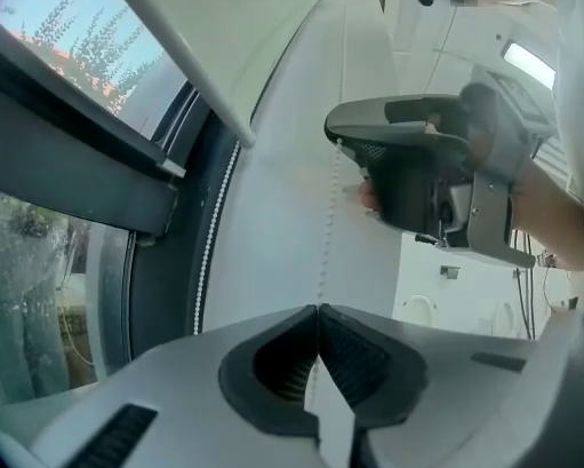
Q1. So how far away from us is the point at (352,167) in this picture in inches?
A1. 7.6

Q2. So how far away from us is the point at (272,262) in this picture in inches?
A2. 8.1

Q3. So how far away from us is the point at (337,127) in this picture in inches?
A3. 4.4

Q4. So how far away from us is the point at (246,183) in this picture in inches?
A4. 9.0

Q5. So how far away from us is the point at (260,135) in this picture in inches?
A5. 9.3

